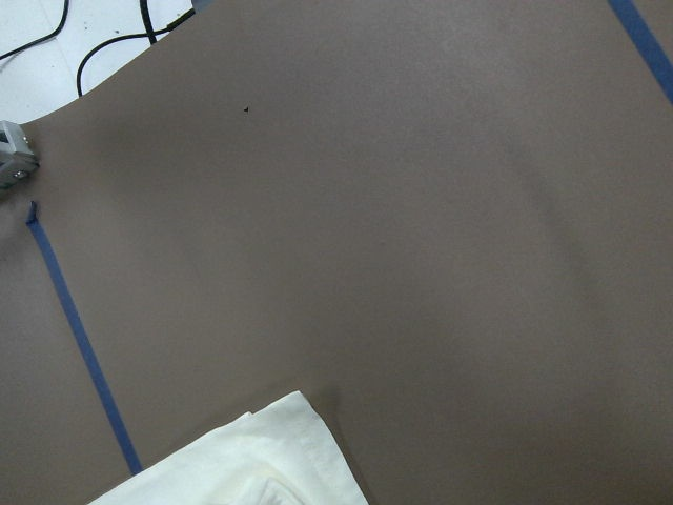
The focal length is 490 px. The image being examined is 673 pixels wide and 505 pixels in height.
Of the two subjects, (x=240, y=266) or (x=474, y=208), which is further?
(x=240, y=266)

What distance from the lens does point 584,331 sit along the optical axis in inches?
10.40

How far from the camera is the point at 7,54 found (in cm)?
50.4

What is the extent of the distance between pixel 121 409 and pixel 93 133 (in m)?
0.199

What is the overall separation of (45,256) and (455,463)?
319 millimetres

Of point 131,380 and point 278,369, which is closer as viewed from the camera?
point 278,369

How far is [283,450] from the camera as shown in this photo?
0.305 meters

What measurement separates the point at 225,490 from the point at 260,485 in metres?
0.026

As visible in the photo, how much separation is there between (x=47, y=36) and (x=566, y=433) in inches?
22.50

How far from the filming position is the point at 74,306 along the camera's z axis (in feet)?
1.159

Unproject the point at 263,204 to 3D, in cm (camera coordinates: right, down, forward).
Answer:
(-4.8, -3.0, 31.6)

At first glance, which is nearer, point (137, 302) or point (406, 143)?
point (406, 143)

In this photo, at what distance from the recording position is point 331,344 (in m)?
0.302

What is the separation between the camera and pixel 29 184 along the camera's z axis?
0.365 metres

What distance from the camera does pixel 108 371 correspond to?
345 millimetres

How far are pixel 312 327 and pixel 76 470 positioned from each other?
21.0 cm

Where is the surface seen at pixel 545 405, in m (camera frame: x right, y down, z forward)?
(0.115, 0.085, 0.269)

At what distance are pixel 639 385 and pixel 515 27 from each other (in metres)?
0.207

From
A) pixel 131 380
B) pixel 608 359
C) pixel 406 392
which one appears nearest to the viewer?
pixel 608 359

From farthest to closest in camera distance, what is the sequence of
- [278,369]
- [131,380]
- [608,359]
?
[131,380], [278,369], [608,359]

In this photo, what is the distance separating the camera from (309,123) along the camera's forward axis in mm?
308

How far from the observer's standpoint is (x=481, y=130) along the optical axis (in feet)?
0.919

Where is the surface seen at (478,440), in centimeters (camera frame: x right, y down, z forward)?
(8.0, 10.8, 27.7)
